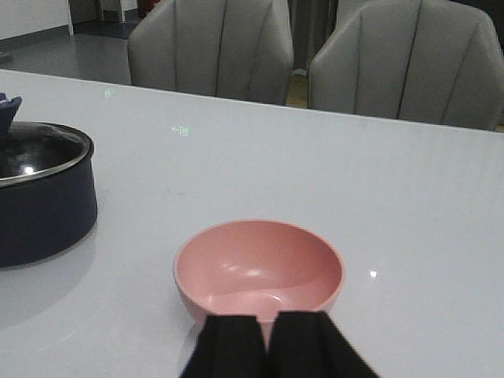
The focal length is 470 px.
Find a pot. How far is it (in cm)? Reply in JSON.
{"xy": [22, 178], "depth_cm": 41.4}
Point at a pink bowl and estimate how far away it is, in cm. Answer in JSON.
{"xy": [260, 268], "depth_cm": 44.2}
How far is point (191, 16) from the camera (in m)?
1.348
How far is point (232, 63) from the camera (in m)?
1.365
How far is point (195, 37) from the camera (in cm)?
136.2
